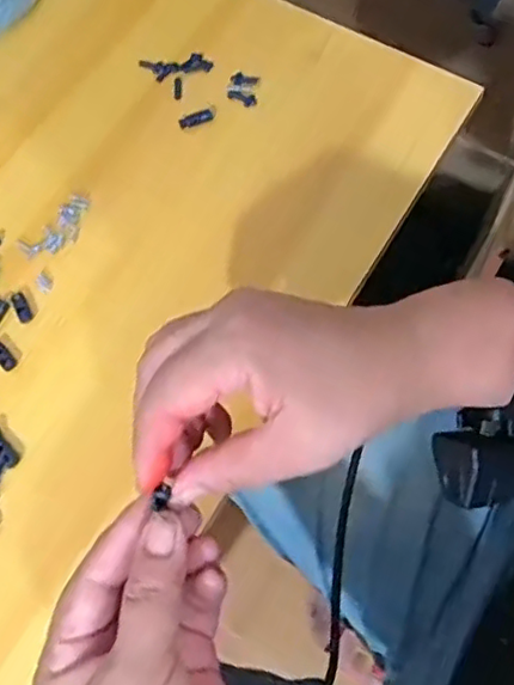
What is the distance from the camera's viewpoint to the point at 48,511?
0.39m

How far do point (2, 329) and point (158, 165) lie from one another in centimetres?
13.8

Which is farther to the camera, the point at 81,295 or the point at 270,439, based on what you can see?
the point at 81,295

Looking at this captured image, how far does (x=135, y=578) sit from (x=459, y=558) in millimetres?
191

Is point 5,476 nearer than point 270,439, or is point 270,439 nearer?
point 270,439

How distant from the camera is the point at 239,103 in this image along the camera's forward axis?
0.44 metres

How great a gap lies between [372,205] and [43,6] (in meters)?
0.29

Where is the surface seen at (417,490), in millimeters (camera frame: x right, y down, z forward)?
(92, 82, 407)

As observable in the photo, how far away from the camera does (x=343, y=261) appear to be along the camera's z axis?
0.41m

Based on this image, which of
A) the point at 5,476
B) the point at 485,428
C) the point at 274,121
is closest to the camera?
the point at 485,428

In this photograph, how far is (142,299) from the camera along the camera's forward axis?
0.42 m

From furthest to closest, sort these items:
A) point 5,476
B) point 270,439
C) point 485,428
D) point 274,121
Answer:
point 274,121, point 5,476, point 485,428, point 270,439

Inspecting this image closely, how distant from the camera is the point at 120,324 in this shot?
0.42m

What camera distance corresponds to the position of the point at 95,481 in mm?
396

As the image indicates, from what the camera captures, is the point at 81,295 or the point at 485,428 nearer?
the point at 485,428

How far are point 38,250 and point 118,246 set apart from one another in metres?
0.05

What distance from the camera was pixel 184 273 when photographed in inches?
16.75

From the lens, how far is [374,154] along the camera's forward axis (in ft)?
1.37

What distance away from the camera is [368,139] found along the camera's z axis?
0.42 meters

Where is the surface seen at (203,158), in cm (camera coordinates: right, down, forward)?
(-3.5, -12.1, 43.7)

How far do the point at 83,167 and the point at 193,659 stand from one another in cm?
29.2

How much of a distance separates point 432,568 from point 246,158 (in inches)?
10.38

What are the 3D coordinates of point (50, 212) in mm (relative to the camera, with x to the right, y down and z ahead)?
(-132, -85, 437)
